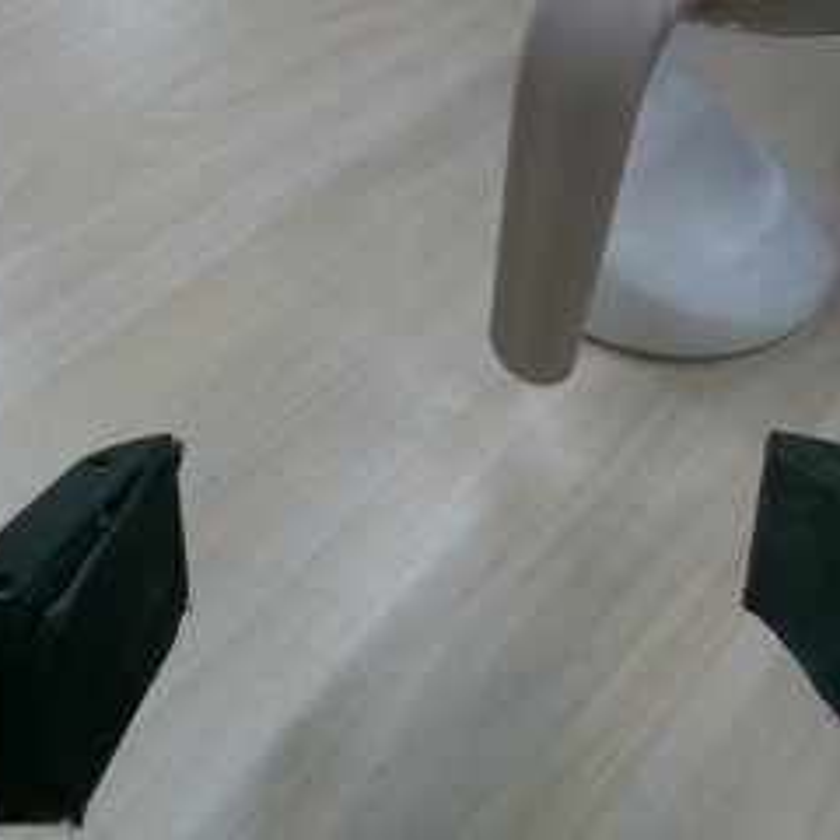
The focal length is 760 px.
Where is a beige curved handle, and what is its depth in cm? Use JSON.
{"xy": [561, 194], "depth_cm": 11.3}
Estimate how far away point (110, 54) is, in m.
0.27
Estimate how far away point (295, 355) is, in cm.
18.2
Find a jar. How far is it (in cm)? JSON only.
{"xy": [736, 264], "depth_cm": 17.8}
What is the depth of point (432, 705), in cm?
13.2
